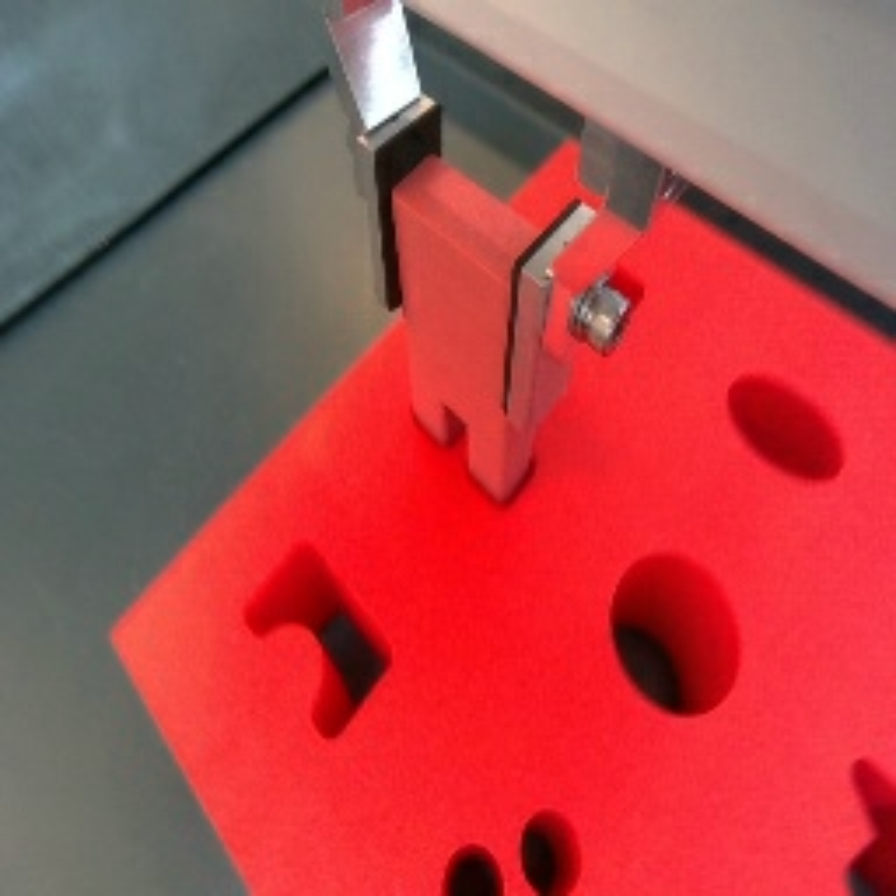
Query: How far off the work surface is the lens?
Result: 20.0 cm.
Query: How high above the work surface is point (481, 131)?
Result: 0.0 cm.
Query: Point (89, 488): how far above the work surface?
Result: 0.0 cm.
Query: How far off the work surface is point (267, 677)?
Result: 4.9 cm.
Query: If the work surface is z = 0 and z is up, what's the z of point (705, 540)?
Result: 4.8 cm.
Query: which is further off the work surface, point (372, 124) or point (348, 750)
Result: Point (372, 124).
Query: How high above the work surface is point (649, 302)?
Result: 4.9 cm.
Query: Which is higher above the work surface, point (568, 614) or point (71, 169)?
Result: Point (568, 614).
